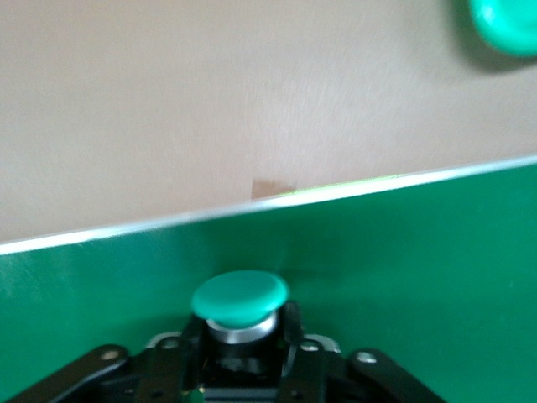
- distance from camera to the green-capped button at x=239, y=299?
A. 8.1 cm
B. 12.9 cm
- B
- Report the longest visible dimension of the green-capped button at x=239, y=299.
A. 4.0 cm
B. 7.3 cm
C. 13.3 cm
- A
